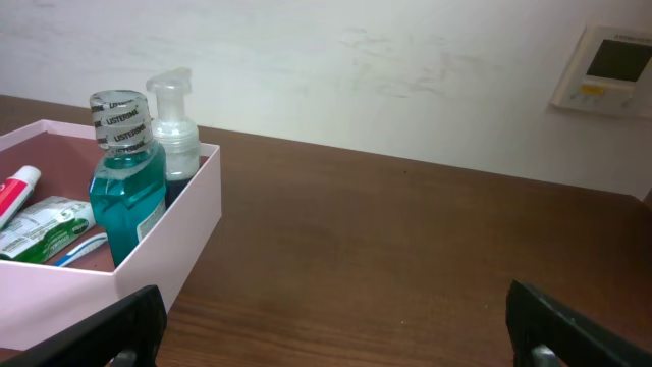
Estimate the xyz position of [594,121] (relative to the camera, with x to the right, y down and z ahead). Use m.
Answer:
(0.470, -0.105, 0.566)

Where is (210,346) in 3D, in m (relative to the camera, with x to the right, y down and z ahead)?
(-0.088, 0.128, 0.257)

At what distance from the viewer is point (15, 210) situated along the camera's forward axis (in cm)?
29.3

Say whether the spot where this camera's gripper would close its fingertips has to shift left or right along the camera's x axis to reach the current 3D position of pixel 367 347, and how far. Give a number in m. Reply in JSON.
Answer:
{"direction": "right", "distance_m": 0.037}

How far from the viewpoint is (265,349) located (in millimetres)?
261

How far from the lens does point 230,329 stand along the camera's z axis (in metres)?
0.271

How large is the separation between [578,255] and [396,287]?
27.5 centimetres

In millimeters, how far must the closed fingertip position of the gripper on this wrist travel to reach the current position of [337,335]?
208

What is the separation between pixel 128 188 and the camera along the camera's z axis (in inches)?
8.21

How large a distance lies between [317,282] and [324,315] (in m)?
0.039

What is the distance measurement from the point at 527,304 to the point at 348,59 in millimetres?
532

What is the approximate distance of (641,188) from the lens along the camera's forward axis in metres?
0.616

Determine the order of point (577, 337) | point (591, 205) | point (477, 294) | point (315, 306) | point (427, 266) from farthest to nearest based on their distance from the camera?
point (591, 205), point (427, 266), point (477, 294), point (315, 306), point (577, 337)

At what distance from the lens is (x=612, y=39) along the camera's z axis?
1.629ft

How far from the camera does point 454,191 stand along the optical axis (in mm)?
540

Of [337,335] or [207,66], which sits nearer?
[337,335]

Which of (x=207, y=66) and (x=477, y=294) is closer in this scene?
(x=477, y=294)

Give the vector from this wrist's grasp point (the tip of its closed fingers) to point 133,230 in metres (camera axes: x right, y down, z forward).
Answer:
(-0.126, -0.002, 0.125)

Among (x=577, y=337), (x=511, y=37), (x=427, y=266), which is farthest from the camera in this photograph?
(x=511, y=37)

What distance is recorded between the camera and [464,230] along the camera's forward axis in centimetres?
44.2

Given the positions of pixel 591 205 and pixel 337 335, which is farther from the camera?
pixel 591 205

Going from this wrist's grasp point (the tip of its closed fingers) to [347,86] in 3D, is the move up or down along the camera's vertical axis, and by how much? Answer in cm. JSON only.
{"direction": "up", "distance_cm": 20.2}

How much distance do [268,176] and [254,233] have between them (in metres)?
0.137

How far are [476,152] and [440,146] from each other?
67mm

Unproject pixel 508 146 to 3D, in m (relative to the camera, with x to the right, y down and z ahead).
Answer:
(0.341, -0.066, 0.602)

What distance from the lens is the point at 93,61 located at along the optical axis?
0.596 metres

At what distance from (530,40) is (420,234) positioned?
1.198ft
